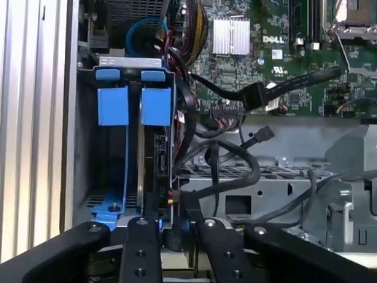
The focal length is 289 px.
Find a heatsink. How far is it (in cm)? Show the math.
Position in the image: (232, 35)
Edge pixels: (212, 36), (249, 36)
Apparent size = 249 - 212 = 37 px
True size ≈ 4.3 cm
Depth = focal length × true size / apparent size = 289 × 4.3 / 37 = 33.6 cm
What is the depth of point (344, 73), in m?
0.35
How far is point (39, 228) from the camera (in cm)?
34.9
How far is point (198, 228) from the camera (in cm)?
11.1
